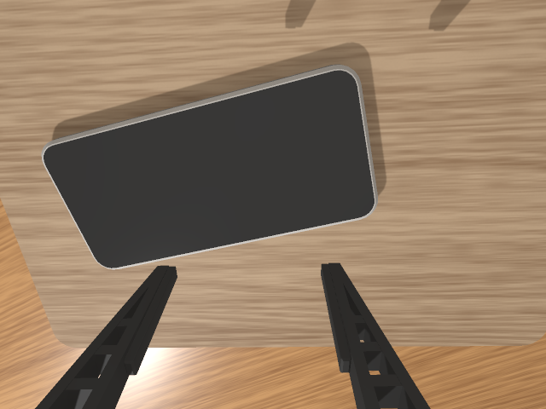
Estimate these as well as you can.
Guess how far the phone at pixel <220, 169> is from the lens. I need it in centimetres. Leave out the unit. 15.8
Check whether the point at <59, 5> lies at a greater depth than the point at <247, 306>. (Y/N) N
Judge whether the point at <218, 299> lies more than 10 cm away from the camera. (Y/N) Y
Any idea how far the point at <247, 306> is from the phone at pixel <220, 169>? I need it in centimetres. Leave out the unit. 8.5
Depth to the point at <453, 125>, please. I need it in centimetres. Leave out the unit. 15.4
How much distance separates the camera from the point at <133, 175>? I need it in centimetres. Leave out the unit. 16.0
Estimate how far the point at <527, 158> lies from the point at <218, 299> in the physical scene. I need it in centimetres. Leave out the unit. 16.9
